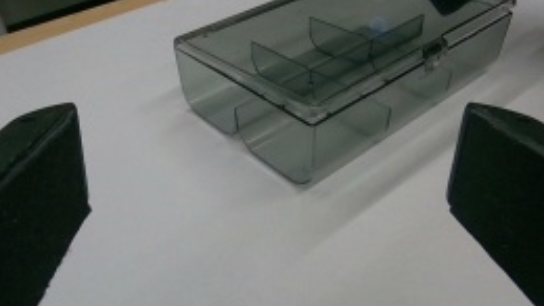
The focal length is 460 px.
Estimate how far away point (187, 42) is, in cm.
28.7
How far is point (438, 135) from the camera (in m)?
0.267
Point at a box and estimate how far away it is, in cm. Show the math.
Position in the image: (323, 68)
Edges: (211, 122), (508, 10)
Size in the image = sqrt((508 - 211)^2 + (122 - 10)^2) = 317 px
True size: about 19.7 cm
Depth = focal length * true size / size in the image = 460 * 19.7 / 317 = 28.6 cm
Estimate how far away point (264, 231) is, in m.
0.220
